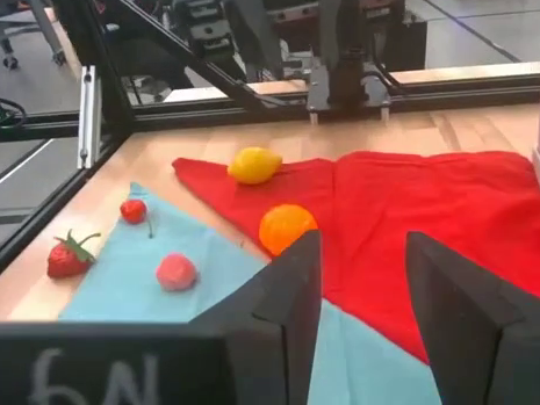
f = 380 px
**Looking at this image, which object is closer to the gripper's fingertips: the red strawberry at [70, 260] or the orange at [287, 221]?
Options: the red strawberry | the orange**
the orange

**which direction does the red strawberry at [70, 260] need to be dragged to reach the lemon, right or left?
Options: right | left**
right

**Compared to the red strawberry at [70, 260], is the lemon down or up on screen?
Options: down | up**
up

**Advancing 60 centimeters: do the gripper fingertips pass the lemon?
Options: Yes | No**
Yes

